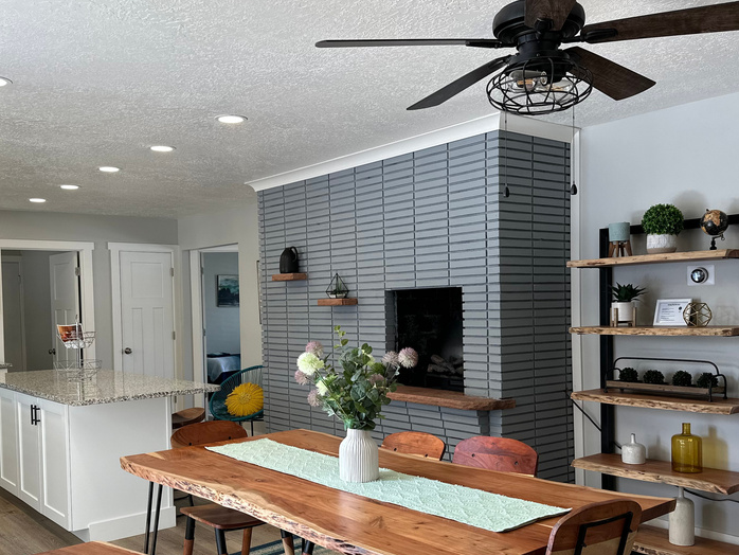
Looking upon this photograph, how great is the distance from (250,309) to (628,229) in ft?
13.3

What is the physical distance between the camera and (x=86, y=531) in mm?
3897

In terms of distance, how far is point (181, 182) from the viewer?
5.77m

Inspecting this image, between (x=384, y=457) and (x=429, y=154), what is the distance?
2139mm

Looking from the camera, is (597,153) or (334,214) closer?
(597,153)

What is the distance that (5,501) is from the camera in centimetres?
486

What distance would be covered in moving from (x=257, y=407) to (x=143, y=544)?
6.19 feet

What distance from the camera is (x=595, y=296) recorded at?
416cm

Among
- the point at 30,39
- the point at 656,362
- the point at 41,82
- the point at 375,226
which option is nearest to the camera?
the point at 30,39

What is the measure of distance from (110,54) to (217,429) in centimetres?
168

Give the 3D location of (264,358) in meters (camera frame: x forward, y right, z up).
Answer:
(5.76, -0.84, -0.65)

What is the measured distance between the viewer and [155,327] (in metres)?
7.87

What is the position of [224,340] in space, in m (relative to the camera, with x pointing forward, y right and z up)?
(8.63, -1.73, -0.76)

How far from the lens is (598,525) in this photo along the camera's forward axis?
1738mm

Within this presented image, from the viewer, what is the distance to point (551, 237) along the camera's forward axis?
4215 millimetres

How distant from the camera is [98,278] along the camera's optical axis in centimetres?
756

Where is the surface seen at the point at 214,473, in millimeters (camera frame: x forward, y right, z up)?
(2575, -562, -711)

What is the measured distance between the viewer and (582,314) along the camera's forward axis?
4.23 m

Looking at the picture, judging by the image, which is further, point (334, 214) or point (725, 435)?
point (334, 214)

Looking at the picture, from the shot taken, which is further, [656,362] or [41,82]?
[656,362]

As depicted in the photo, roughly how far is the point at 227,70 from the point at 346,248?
212 centimetres

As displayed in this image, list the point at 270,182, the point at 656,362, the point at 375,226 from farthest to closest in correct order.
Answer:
the point at 270,182 → the point at 375,226 → the point at 656,362

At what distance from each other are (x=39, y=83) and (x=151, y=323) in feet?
16.3
